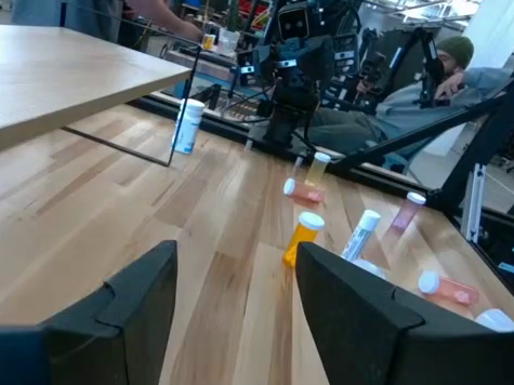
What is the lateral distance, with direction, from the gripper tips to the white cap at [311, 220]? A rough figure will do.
10 centimeters right

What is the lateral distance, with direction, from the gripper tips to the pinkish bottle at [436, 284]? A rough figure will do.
26 centimeters right

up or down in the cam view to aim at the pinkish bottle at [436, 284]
down

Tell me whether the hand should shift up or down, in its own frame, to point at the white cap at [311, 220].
down

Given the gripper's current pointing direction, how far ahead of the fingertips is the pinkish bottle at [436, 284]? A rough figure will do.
26 centimeters

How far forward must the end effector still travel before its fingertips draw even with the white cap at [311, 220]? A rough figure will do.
25 centimeters

